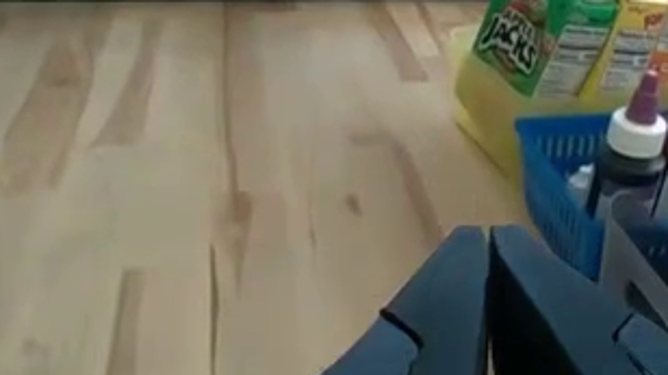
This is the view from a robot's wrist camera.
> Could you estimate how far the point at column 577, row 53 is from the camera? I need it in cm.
Around 41.6 centimeters.
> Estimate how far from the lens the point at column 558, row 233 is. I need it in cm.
Around 37.9 centimeters.
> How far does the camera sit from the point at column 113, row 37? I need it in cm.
Around 64.2 centimeters.
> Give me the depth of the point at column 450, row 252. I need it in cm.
Around 9.4 centimeters.
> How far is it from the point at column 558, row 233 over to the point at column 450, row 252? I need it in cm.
Around 30.6 centimeters.
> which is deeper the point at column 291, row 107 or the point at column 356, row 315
The point at column 291, row 107.
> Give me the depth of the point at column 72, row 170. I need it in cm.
Around 46.4 centimeters.
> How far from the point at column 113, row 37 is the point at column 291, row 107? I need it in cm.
Around 20.2 centimeters.
